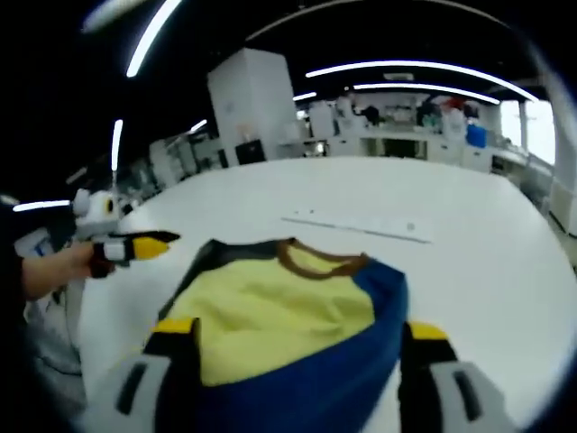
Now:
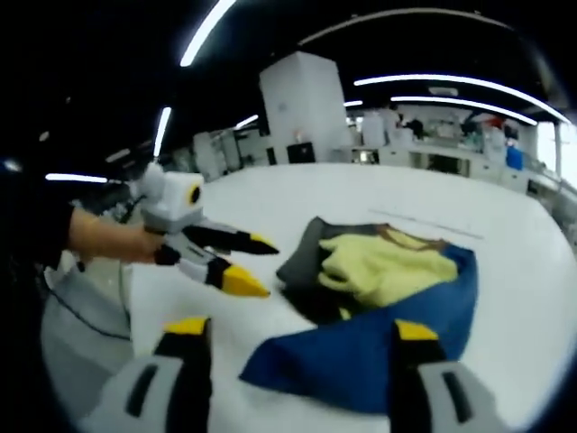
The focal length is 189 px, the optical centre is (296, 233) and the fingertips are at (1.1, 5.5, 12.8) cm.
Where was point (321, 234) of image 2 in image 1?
[208, 262]
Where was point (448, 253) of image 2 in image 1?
[366, 279]
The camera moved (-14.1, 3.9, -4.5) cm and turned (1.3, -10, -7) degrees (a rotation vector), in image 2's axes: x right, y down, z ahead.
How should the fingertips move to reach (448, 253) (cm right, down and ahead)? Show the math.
In image 1: (366, 279)
Lens distortion: too large to triangulate
Depth ~ 23.9 cm
Right of the camera ~ 25.3 cm
Down from the camera ~ 3.4 cm
Offset = (right, down, depth) - fingertips = (25.3, 3.4, 23.9) - (1.1, 5.5, 12.8) = (24.2, -2.1, 11.1) cm
Is that point where the fingertips would close? no
